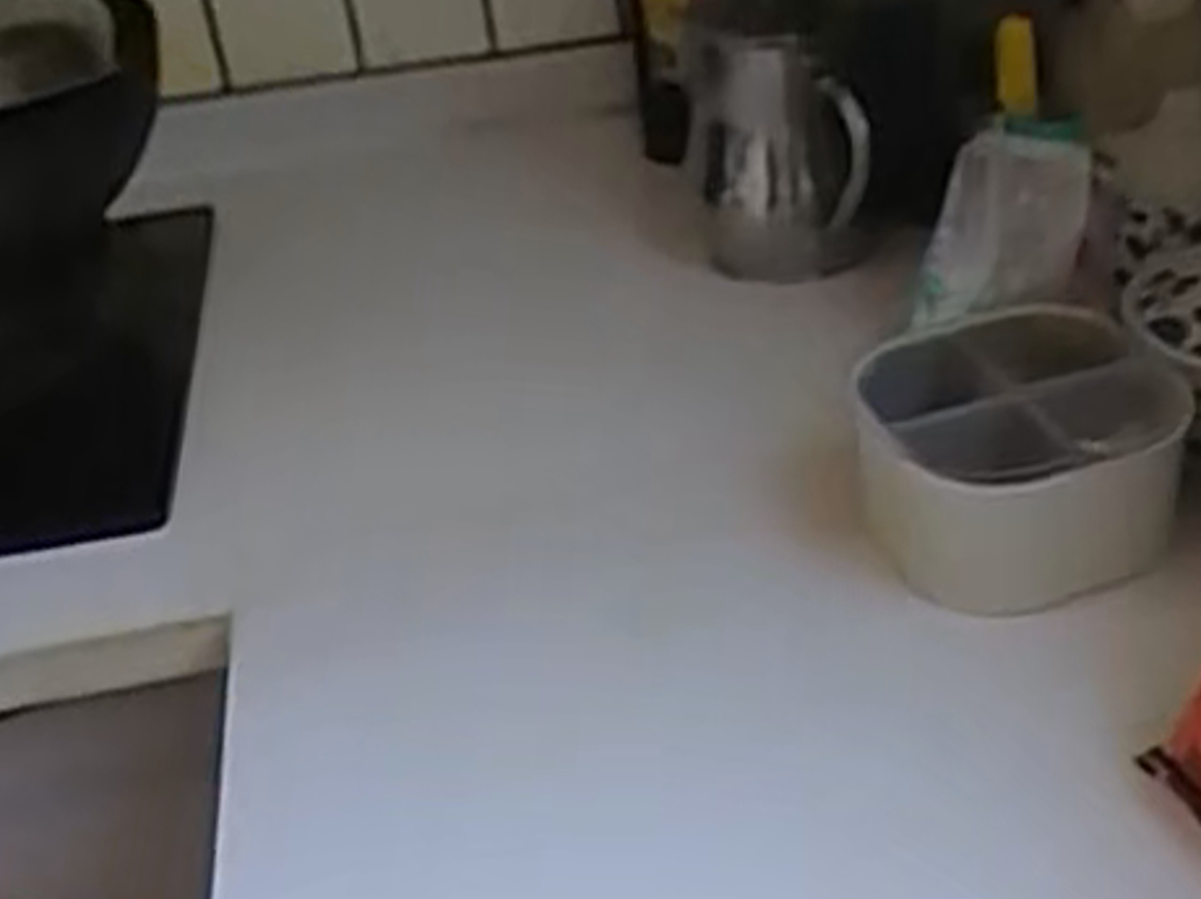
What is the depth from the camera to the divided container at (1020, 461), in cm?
84.8
